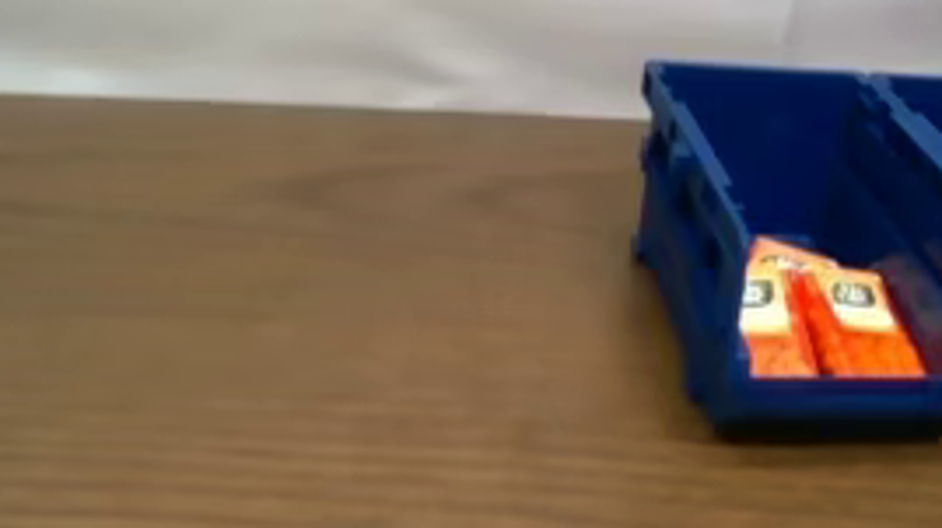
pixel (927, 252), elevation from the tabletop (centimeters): 4.9
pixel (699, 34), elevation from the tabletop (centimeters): 5.1
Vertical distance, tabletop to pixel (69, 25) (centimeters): 3.7
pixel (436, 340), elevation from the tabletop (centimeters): 0.0
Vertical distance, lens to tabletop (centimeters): 24.5
